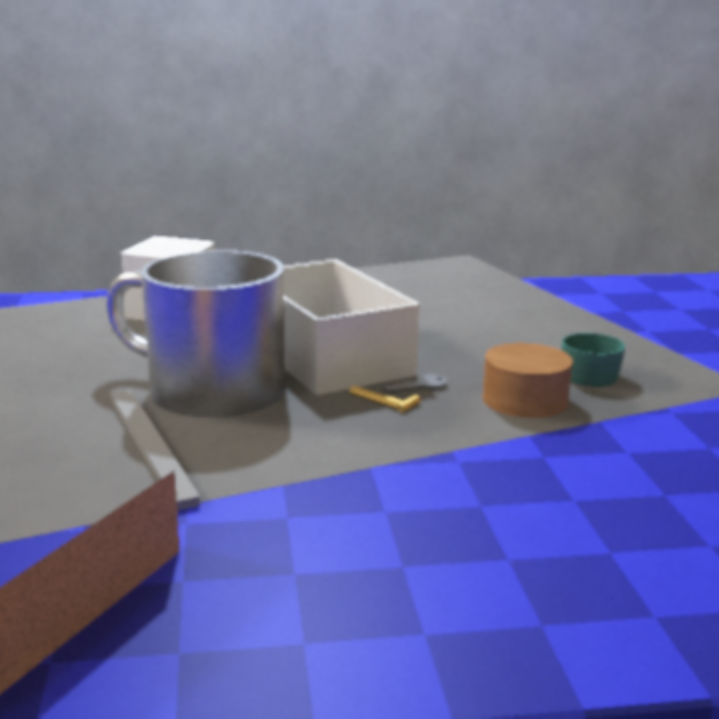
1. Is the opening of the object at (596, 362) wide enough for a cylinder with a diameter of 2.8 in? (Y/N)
N
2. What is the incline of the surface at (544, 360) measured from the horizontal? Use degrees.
0°
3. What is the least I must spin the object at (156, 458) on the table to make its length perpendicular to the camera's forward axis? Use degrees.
64°
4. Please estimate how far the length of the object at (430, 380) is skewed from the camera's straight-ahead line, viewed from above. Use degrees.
77°
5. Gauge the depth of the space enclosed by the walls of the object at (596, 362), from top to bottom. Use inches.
0.7 in
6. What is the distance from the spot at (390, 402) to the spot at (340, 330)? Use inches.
2.1 in
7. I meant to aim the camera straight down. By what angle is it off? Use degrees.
69°
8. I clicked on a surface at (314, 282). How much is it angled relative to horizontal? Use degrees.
90°
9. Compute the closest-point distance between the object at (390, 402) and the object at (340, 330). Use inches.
0.3 in
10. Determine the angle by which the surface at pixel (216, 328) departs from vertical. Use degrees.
0°
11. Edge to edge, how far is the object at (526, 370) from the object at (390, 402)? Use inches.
1.5 in
